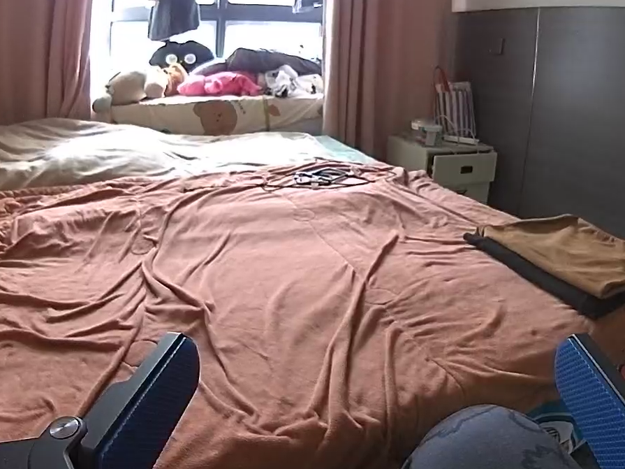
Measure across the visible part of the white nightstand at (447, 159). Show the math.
Actual span ≈ 54.4 cm
Endpoints: (388, 138), (493, 176)
Apparent span = √((493 − 388)² + (176 − 138)²) = 112 px
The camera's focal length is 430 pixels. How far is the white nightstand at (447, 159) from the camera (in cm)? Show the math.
Depth = focal length × actual span ÷ apparent span = 430 × 54.4 ÷ 112 = 208.9 cm
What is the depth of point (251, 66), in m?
2.043
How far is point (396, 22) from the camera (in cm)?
191.1
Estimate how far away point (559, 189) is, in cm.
177.0
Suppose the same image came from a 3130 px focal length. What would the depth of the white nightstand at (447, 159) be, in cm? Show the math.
Depth = focal length × actual span ÷ apparent span = 3130 × 54.4 ÷ 112 = 1520.3 cm
